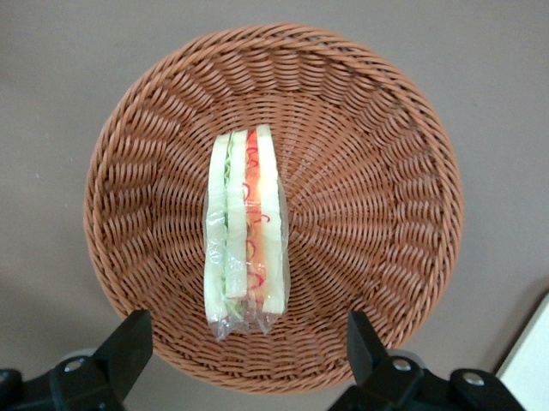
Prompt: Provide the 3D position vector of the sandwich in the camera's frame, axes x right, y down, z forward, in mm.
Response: (-20, 10, 201)

